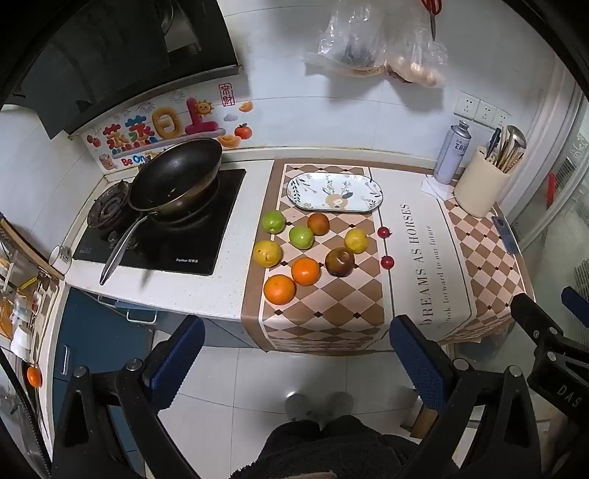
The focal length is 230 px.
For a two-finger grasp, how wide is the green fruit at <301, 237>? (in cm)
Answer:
5.9 centimeters
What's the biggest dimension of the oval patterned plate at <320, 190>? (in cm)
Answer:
28.0 centimeters
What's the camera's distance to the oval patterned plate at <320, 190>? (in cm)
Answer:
65.1 centimeters
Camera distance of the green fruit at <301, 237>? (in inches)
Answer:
20.5 inches
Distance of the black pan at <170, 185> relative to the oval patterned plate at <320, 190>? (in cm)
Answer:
47.9 centimeters
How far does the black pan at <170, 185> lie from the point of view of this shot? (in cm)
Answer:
62.9 centimeters
